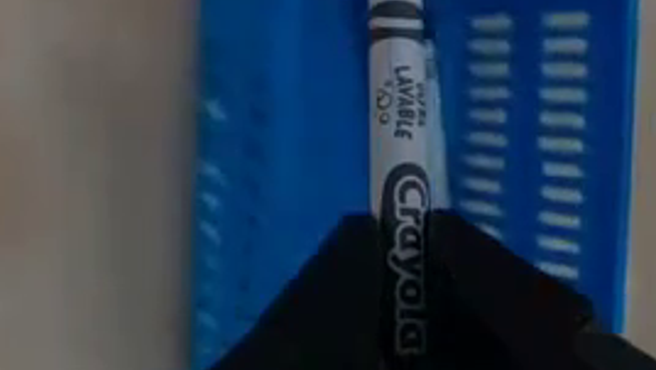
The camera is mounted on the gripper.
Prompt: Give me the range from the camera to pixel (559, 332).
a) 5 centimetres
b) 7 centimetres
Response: b) 7 centimetres

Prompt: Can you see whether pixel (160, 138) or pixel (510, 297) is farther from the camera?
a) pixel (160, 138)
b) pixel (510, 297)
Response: a) pixel (160, 138)

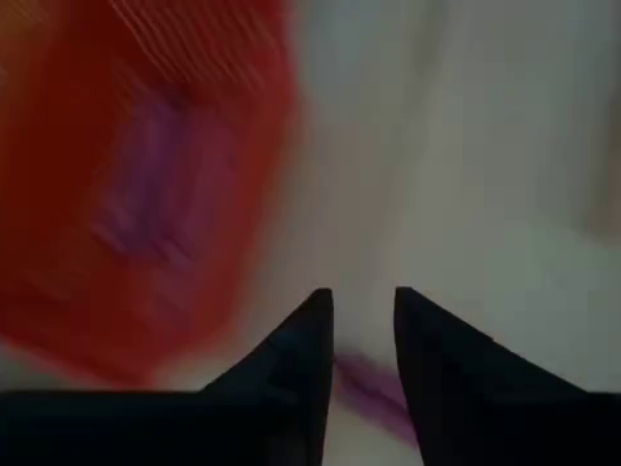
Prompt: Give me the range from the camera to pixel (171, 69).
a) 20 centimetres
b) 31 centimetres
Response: a) 20 centimetres

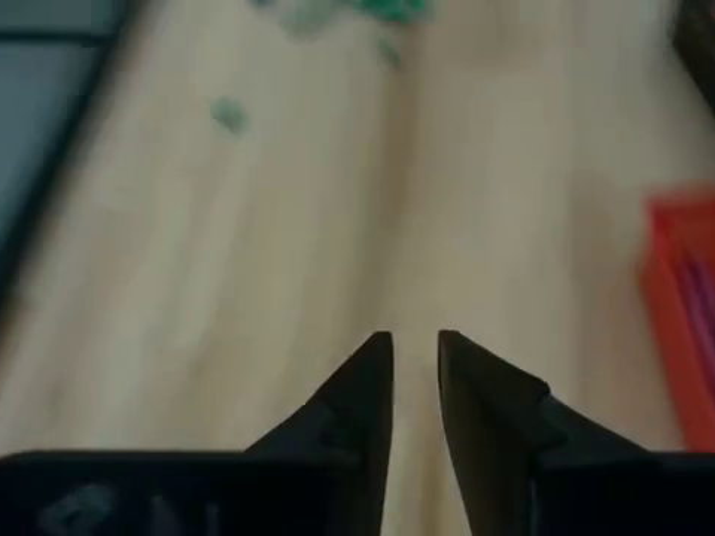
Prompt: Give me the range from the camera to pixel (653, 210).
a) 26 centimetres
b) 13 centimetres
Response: a) 26 centimetres

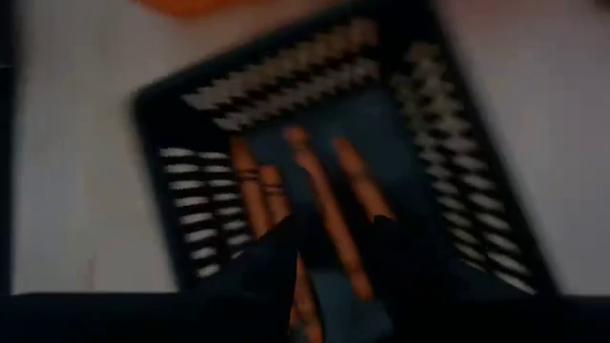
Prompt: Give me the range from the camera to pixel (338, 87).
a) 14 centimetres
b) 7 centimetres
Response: a) 14 centimetres

